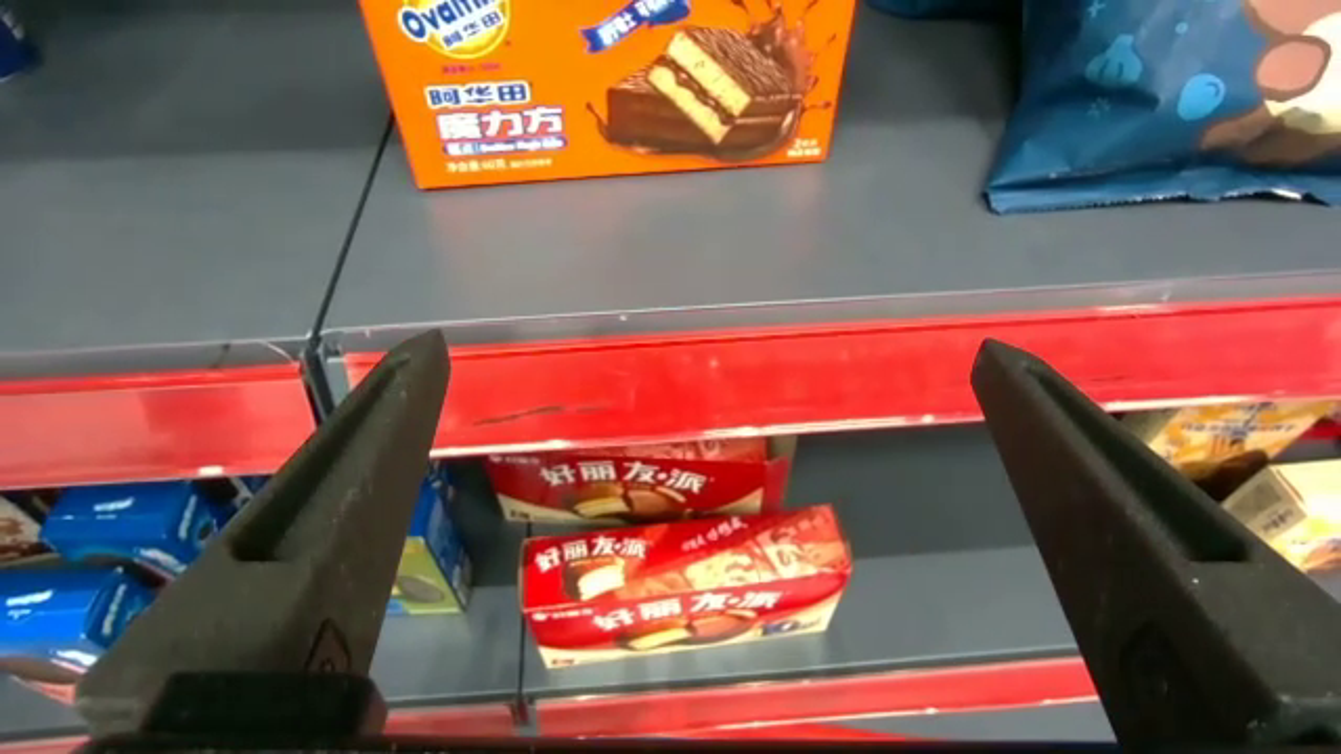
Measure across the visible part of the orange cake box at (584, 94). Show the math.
Physical size: about 17.9 cm
Endpoints: (388, 94), (839, 94)
Apparent size = 839 - 388 = 451 px
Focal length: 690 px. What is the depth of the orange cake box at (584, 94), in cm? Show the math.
Depth = focal length * physical size / apparent size = 690 * 17.9 / 451 = 27.4 cm
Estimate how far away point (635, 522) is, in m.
0.654
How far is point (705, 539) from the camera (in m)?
0.543
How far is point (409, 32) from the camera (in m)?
0.246
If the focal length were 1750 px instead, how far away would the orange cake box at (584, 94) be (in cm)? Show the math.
Depth = focal length * physical size / apparent size = 1750 * 17.9 / 451 = 69.5 cm
